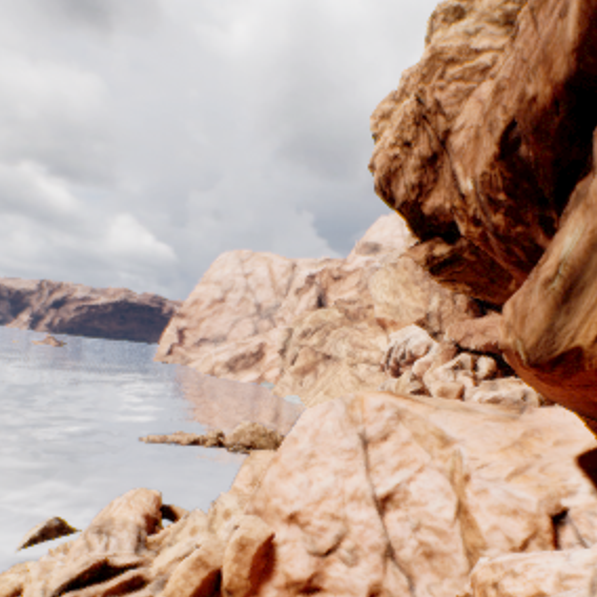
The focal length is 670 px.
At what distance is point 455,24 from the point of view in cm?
5920

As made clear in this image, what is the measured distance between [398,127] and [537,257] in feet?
123

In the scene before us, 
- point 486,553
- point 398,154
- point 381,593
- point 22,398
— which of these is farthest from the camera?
point 22,398

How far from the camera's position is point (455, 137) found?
46.0 m

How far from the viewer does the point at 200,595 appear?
17.9 metres

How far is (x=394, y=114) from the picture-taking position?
54100 mm

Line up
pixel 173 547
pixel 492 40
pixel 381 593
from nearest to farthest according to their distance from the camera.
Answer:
1. pixel 381 593
2. pixel 173 547
3. pixel 492 40

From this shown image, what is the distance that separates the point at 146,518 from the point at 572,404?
615 inches

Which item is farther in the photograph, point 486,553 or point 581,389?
point 486,553

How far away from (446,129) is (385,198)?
291 inches

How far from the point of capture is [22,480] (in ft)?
146

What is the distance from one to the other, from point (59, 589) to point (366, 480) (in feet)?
29.9

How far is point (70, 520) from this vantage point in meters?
37.4

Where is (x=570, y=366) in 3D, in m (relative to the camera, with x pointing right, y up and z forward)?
(4.56, -1.19, 10.96)

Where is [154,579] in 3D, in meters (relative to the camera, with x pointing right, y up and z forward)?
(-4.28, -8.42, 19.12)

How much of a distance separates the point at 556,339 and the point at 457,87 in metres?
39.0

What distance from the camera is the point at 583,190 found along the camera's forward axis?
11.6m

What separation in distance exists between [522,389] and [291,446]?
62.7 m

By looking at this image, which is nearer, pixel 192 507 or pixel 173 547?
pixel 173 547

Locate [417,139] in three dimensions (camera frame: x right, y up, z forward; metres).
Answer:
(8.42, 10.52, 49.07)

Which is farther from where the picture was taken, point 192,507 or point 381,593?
point 192,507

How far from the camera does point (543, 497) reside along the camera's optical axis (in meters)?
14.0

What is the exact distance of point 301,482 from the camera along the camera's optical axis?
18.2 metres
